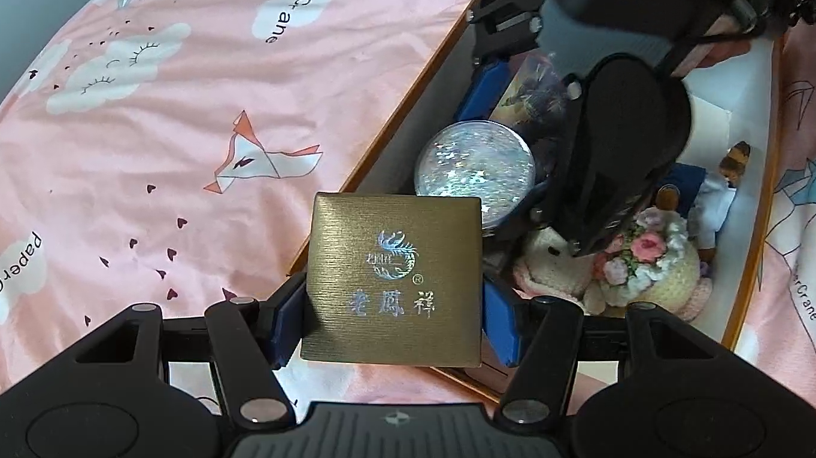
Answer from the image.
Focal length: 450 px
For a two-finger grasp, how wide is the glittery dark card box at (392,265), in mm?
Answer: Roughly 56 mm.
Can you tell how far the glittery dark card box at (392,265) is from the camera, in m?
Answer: About 0.141 m from the camera.
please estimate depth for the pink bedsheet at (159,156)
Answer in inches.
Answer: 17.2 in, roughly.
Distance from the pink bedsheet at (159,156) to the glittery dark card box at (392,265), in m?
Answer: Roughly 0.393 m.
